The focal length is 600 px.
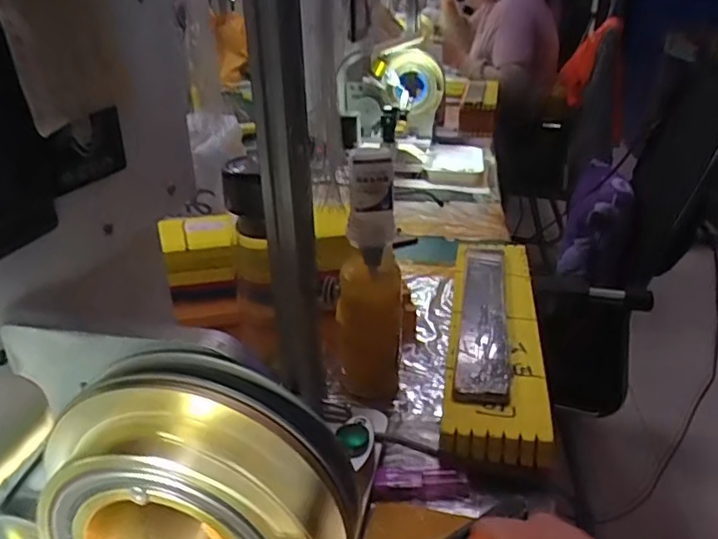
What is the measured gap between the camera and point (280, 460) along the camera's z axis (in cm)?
20.5

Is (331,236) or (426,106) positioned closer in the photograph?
(331,236)

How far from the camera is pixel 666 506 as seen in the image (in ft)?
5.76

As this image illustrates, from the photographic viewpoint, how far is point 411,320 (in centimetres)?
64.4

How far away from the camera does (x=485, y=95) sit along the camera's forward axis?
1913 mm

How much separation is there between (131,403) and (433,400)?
36.6cm

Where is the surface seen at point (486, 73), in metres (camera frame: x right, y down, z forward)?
(0.529, -0.814, 2.486)

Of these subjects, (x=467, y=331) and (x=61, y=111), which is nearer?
(x=61, y=111)

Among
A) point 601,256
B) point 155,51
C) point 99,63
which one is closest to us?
point 99,63

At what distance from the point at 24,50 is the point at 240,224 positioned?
23.2 cm

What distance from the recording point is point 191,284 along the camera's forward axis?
578 mm

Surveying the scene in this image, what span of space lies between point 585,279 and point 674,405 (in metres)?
0.92

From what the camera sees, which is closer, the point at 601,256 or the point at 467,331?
the point at 467,331

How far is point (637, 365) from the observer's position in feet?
5.62

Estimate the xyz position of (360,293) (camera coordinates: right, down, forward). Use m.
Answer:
(0.001, 0.019, 0.484)

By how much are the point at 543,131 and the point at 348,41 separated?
50.07 inches

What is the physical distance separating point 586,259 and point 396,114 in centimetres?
44.0

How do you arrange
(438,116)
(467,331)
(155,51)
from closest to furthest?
(155,51), (467,331), (438,116)

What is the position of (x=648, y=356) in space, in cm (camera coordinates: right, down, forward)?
(83.2, 25.0, 170.1)

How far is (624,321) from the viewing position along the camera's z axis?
44.35 inches

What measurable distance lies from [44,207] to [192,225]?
1.084 ft

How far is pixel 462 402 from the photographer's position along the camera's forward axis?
0.46 meters

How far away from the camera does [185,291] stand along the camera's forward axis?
58.5 cm
